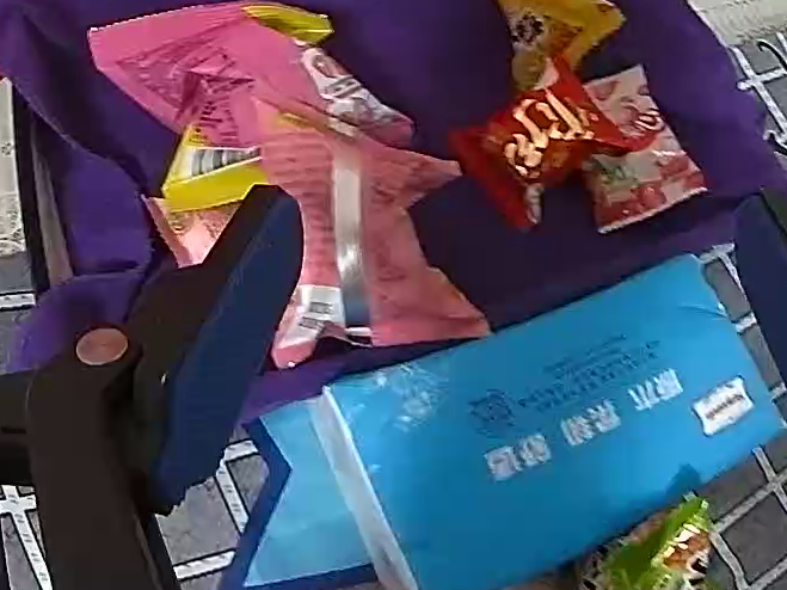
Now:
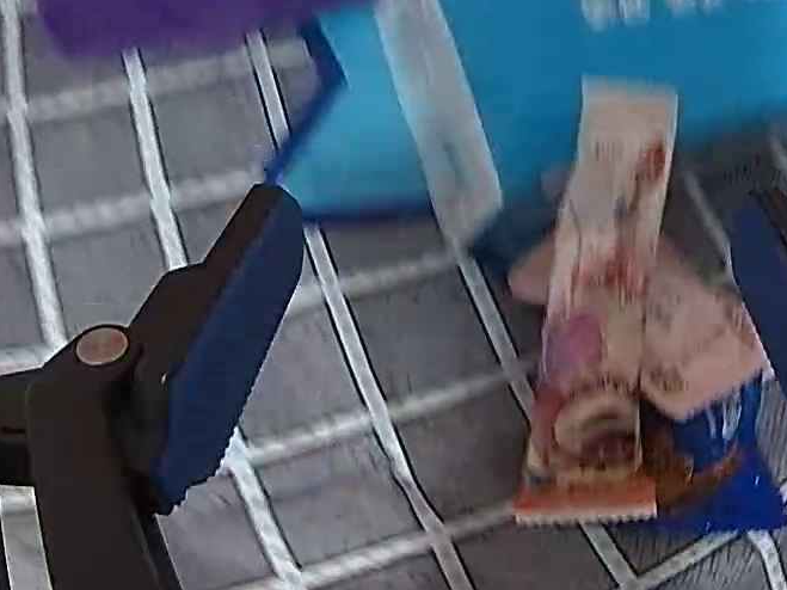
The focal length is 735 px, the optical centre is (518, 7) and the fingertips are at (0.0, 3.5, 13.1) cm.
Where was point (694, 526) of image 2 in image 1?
out of view
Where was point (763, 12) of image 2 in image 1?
[656, 413]
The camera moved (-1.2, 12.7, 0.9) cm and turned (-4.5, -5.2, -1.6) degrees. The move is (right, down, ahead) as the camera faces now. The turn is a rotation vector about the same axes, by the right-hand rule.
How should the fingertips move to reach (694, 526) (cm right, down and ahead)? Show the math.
In image 1: out of view, so can't triangulate
Depth by eye ≈ 16.8 cm
Right of the camera ≈ 5.1 cm
Down from the camera ≈ 14.9 cm
From the fingertips = (right, down, depth) - fingertips = (5.1, 14.9, 16.8) - (0.0, 3.5, 13.1) = (5.1, 11.4, 3.7) cm
Would closing now pinch that exact spot? no
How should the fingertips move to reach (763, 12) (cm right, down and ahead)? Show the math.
In image 1: (656, 413)
Lens distortion: too large to triangulate
Depth by eye ≈ 22.0 cm
Right of the camera ≈ 7.6 cm
Down from the camera ≈ 0.2 cm
From the fingertips = (right, down, depth) - fingertips = (7.6, 0.2, 22.0) - (0.0, 3.5, 13.1) = (7.6, -3.3, 8.9) cm
Would closing now pinch that exact spot? no
